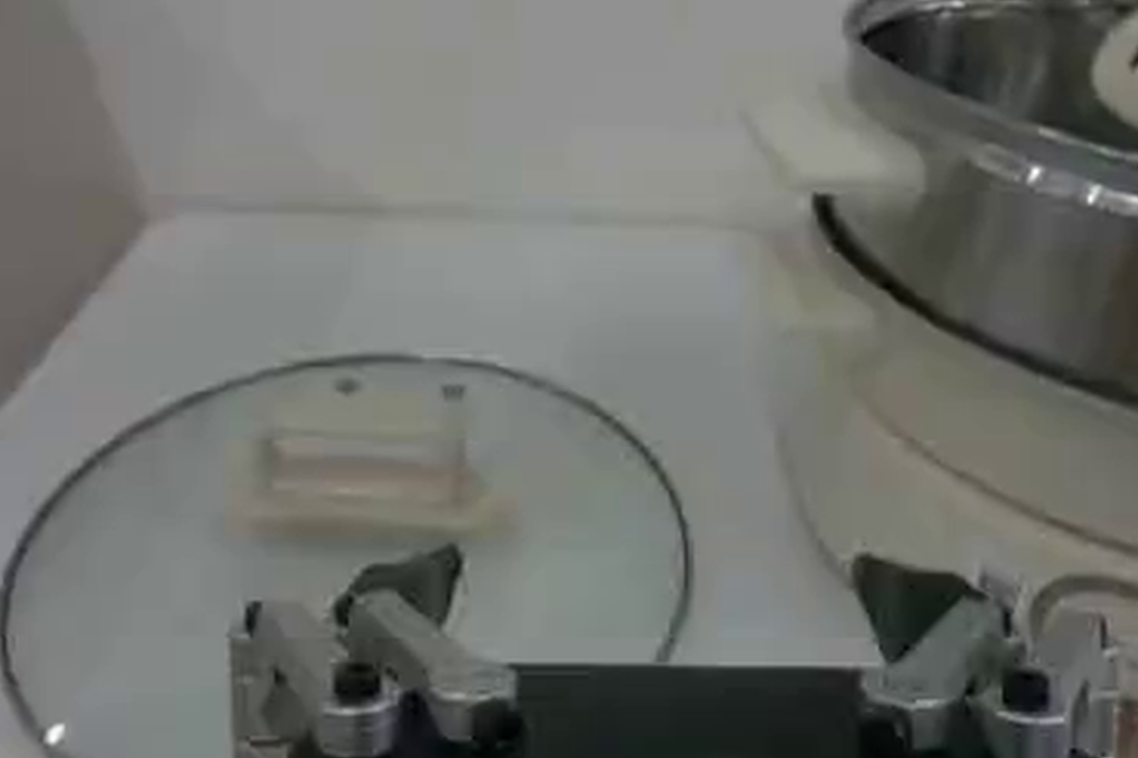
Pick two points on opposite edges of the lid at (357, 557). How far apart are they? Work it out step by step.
Actual span ≈ 28.8 cm
Edges: (12, 705), (635, 438)
Span in the image = √((635 - 12)² + (705 - 438)²) = 678 px
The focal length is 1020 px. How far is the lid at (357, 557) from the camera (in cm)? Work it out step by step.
Depth = focal length · actual span / span in the image = 1020 · 28.8 / 678 = 43.3 cm
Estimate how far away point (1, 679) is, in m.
0.375
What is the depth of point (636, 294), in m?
0.655
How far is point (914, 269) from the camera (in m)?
0.347
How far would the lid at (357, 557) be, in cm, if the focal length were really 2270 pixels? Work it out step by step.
Depth = focal length · actual span / span in the image = 2270 · 28.8 / 678 = 96.4 cm
